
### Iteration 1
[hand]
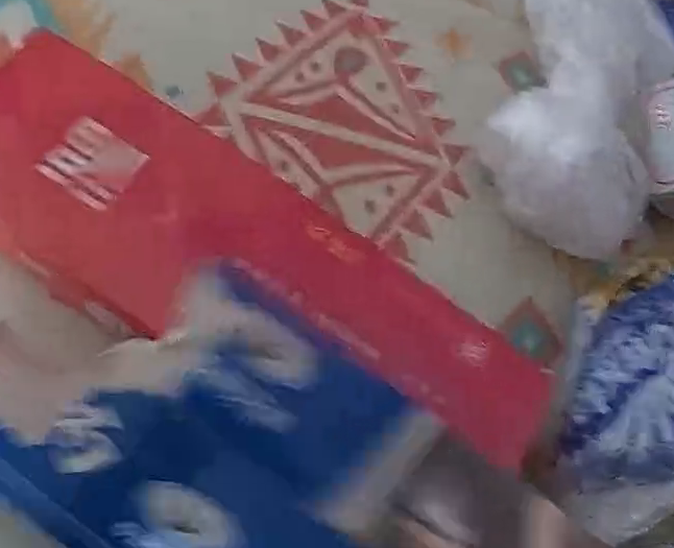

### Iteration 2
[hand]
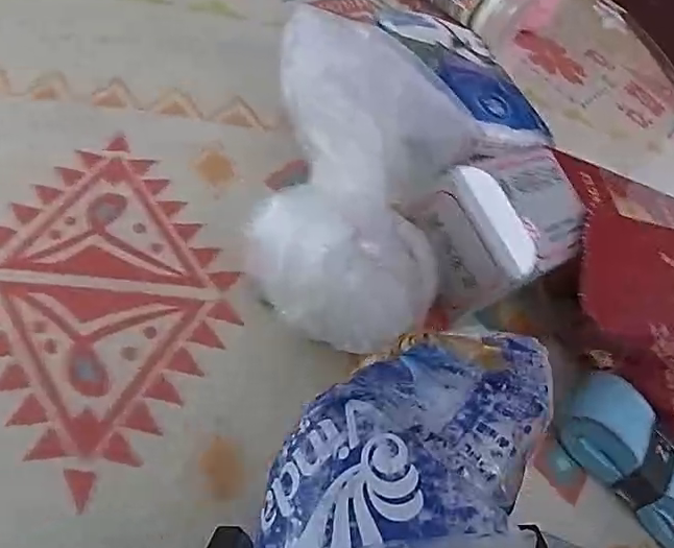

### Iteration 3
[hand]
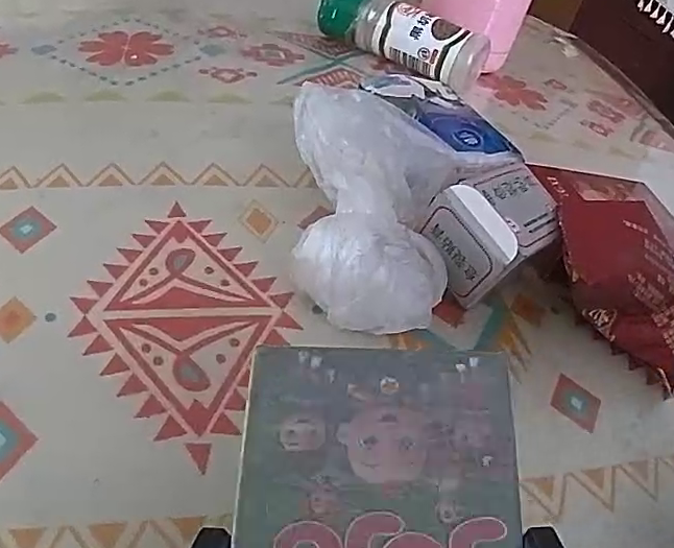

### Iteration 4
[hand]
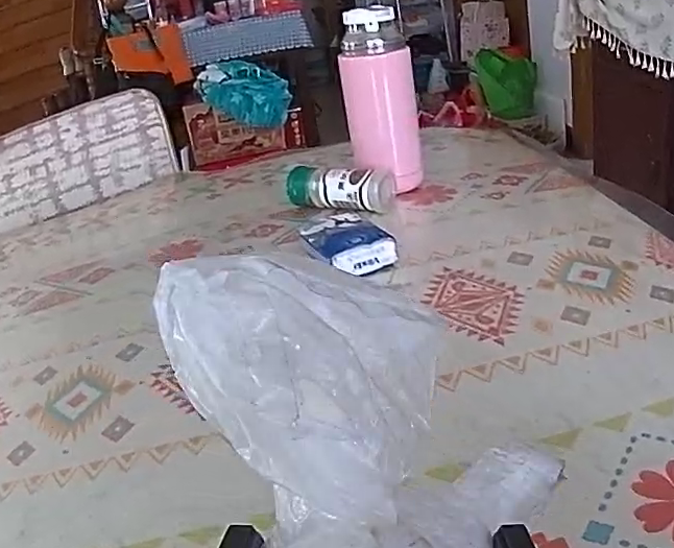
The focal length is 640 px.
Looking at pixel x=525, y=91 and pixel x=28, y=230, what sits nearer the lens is pixel x=28, y=230.
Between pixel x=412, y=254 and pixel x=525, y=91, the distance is 2788 mm.
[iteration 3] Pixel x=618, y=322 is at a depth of 222 mm.
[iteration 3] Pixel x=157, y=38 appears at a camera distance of 354 mm.
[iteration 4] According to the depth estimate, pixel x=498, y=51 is 3019 mm from the camera.
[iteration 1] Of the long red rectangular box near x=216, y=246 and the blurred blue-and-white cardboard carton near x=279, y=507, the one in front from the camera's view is the blurred blue-and-white cardboard carton.
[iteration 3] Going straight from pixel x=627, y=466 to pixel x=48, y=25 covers 386 mm.
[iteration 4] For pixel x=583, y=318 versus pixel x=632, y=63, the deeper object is pixel x=632, y=63.
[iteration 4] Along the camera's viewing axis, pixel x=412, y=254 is 512 mm out.
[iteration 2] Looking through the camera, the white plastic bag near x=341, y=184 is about 159 mm away.
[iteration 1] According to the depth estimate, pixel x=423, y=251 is 159 mm from the camera.
